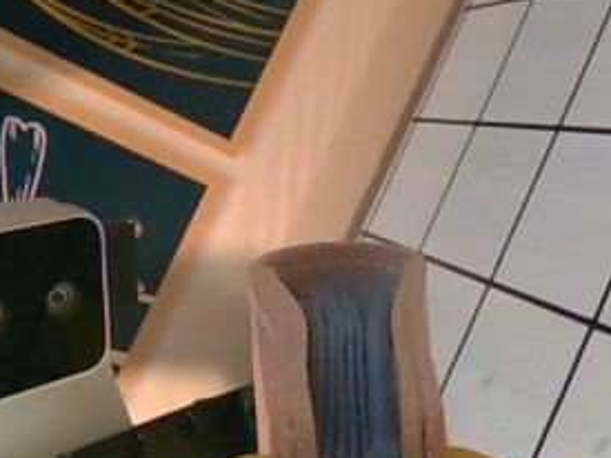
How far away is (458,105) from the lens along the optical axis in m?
0.64

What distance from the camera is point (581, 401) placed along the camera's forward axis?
0.41m

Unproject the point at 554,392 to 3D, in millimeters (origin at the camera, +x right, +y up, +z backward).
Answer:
(121, -78, -425)

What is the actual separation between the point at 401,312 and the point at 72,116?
674 mm

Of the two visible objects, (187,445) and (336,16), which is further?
(336,16)

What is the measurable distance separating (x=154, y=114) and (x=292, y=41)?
0.444 ft

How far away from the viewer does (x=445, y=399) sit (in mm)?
506

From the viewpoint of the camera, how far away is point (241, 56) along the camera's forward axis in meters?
0.75

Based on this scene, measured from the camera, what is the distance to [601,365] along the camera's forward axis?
40.4 centimetres

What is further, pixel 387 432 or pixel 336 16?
pixel 336 16

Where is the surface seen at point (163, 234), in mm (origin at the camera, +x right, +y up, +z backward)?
(-120, -4, -750)

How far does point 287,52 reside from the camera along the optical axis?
0.76 metres

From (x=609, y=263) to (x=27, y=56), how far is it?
19.13 inches

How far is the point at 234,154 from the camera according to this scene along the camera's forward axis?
0.76m

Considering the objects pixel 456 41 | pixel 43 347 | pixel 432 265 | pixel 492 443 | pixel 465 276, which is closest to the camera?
pixel 43 347

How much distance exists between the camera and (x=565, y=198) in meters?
0.48

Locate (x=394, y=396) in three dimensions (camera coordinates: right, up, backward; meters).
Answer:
(0.008, -0.014, -0.074)

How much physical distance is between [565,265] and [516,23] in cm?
23.0

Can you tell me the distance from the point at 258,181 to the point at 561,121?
0.32m

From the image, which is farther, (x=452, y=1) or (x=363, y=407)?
(x=452, y=1)

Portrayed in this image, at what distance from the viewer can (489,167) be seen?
1.858ft

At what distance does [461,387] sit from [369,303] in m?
0.43

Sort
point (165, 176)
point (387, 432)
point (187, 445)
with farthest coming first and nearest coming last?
point (165, 176)
point (187, 445)
point (387, 432)
